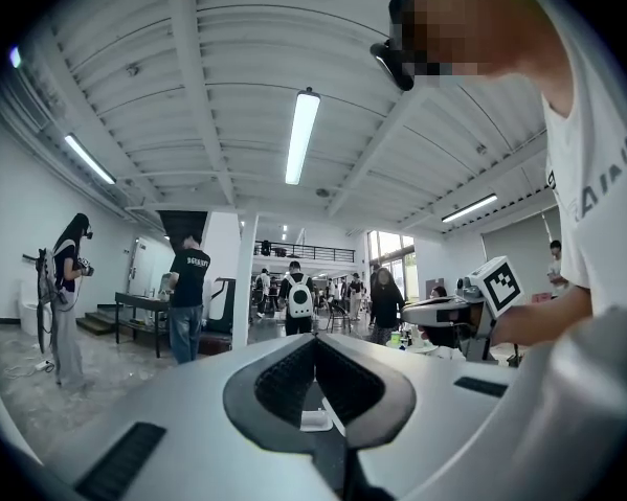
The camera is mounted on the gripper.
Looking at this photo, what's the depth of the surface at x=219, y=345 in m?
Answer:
~2.10 metres
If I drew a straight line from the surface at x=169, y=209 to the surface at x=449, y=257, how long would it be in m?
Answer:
~7.15 metres
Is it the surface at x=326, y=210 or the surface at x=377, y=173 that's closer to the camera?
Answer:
the surface at x=377, y=173
